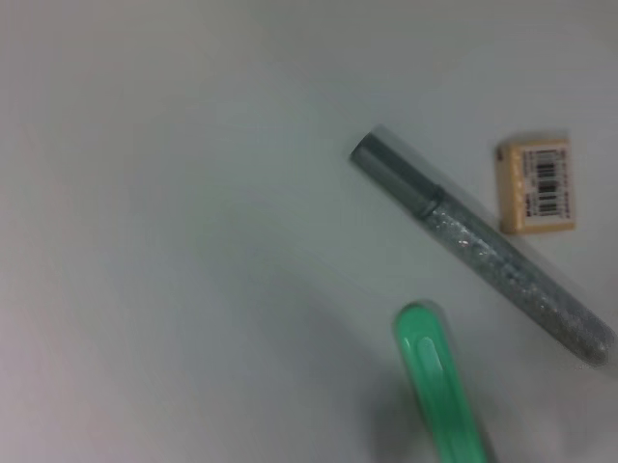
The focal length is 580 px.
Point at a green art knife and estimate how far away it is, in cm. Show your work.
Pixel: (439, 387)
Edges: (417, 394), (459, 380)
Span in pixels = sqrt((459 - 417)^2 + (394 - 380)^2) = 44 px
True span: about 1.5 cm
Distance from the camera = focal length * true span / span in pixels = 580 * 1.5 / 44 = 19.8 cm
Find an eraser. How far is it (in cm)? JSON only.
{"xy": [538, 184], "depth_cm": 19.9}
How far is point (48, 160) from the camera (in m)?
0.190
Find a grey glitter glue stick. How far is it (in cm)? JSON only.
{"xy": [483, 258], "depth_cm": 19.7}
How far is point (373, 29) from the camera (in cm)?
20.2
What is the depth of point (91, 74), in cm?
19.1
